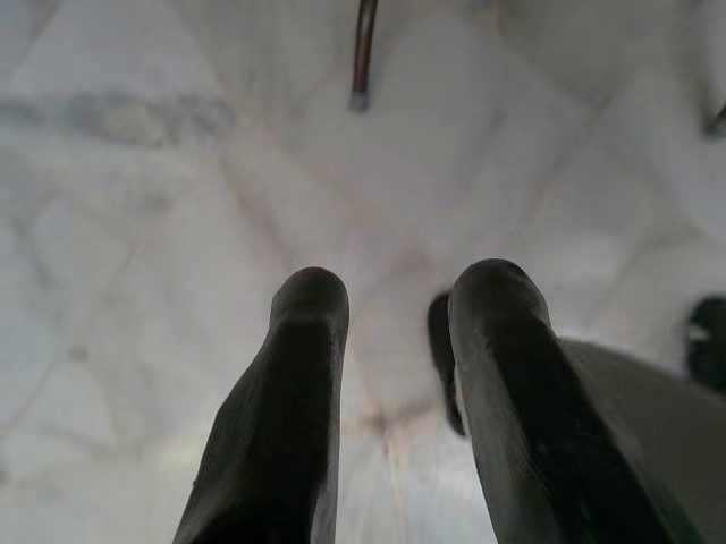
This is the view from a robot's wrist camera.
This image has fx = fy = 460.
Of pixel (335, 316) and pixel (399, 49), nearest the camera position is pixel (335, 316).
